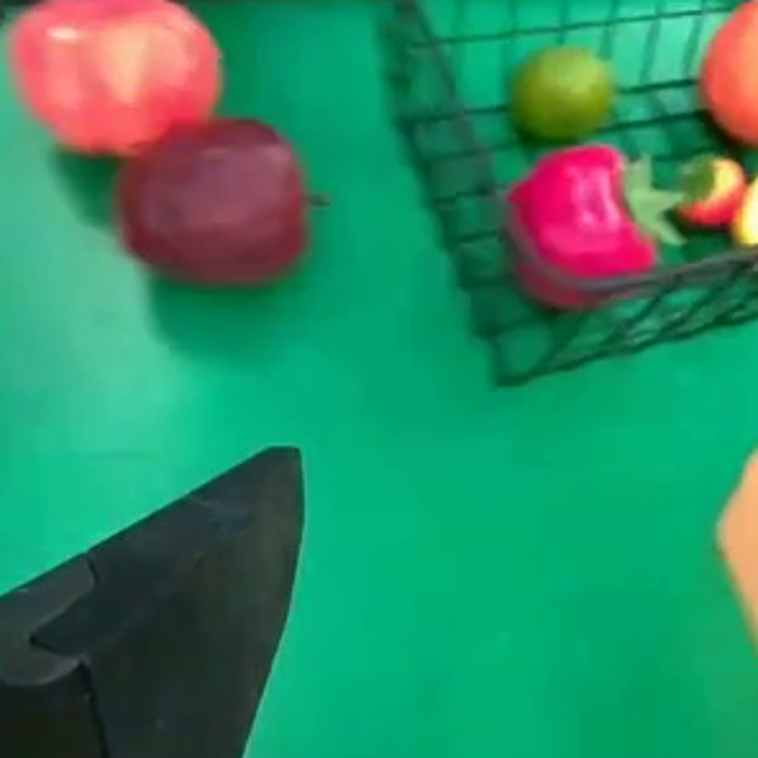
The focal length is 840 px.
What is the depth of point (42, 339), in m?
0.334
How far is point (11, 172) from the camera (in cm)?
37.1
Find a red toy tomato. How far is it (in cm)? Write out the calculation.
Pixel: (119, 62)
Edge pixels: (16, 74), (221, 74)
Apparent size = 221 - 16 = 205 px
True size ≈ 8.1 cm
Distance = focal length · true size / apparent size = 840 · 8.1 / 205 = 33.2 cm
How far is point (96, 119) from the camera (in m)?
0.339
